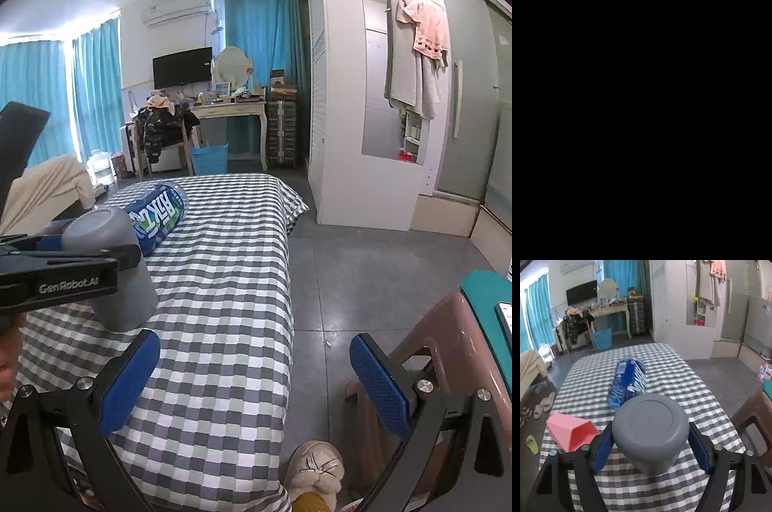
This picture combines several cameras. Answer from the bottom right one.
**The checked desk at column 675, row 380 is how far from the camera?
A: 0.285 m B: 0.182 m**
A

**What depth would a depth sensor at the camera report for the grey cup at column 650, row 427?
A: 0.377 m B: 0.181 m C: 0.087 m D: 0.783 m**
C

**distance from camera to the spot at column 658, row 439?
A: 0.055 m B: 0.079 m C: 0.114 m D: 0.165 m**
B

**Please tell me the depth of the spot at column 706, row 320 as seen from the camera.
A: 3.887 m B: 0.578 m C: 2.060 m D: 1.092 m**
D

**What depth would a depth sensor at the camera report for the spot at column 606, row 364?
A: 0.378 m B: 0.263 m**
A

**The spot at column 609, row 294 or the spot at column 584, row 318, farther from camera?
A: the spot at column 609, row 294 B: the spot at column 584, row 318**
A

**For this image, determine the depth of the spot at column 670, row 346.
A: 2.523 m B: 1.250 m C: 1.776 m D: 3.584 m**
B

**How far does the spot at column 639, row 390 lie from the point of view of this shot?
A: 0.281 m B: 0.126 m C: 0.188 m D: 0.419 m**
C

